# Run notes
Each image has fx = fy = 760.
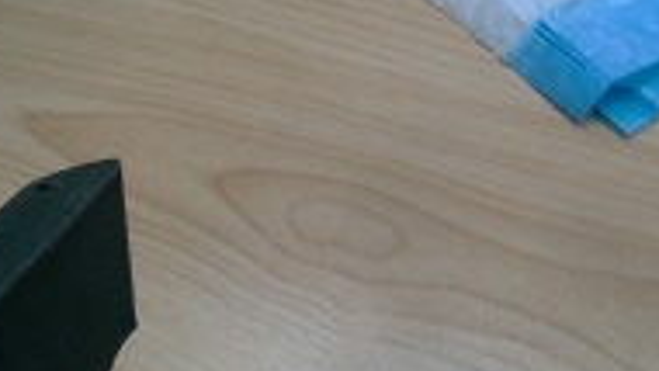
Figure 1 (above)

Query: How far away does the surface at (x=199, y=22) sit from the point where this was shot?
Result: Approx. 20.6 centimetres.
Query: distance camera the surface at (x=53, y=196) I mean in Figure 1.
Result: Approx. 8.7 centimetres.
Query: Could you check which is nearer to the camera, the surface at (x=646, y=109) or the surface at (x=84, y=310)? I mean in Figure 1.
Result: The surface at (x=84, y=310).
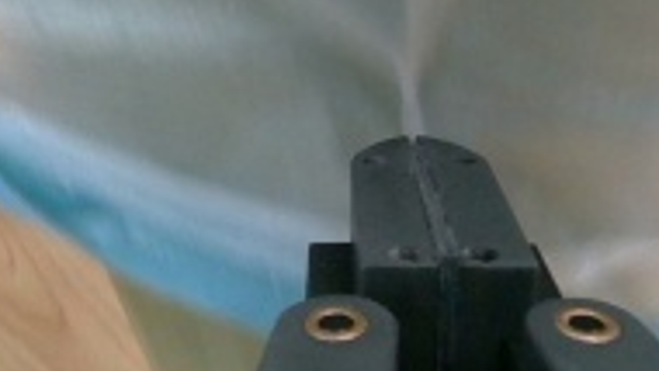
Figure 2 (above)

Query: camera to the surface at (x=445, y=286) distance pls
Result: Approx. 8.0 centimetres.
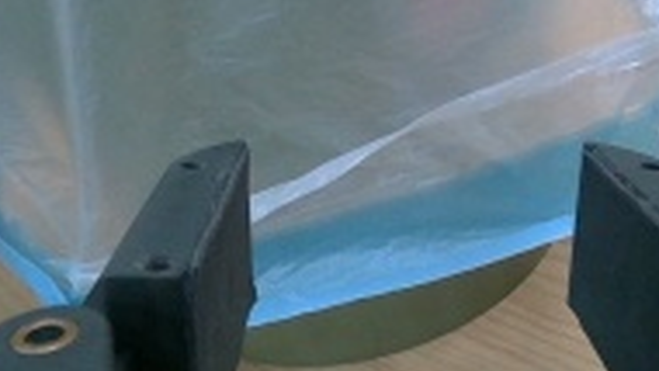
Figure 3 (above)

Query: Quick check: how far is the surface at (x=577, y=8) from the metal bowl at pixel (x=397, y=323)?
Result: Approx. 11.2 centimetres.
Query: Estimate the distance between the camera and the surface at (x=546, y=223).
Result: Approx. 19.4 centimetres.
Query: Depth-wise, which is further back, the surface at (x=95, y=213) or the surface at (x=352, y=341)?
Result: The surface at (x=352, y=341).
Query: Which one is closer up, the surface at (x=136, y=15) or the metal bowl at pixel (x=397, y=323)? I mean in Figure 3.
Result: The surface at (x=136, y=15).
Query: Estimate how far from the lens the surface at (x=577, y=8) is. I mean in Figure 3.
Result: Approx. 17.8 centimetres.
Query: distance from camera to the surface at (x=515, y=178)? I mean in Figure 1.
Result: Approx. 15.7 centimetres.
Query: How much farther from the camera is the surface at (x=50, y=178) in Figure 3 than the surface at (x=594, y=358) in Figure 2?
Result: 13.5 centimetres.
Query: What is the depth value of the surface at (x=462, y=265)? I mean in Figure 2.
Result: Approx. 7.9 centimetres.
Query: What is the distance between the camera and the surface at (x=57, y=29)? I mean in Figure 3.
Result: Approx. 17.9 centimetres.
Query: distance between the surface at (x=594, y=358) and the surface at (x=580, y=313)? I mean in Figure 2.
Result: Approx. 0.8 centimetres.
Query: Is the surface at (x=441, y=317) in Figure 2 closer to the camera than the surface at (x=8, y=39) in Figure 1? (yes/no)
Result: Yes.
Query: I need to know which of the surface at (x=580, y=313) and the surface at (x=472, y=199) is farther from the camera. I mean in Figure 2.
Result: The surface at (x=472, y=199).
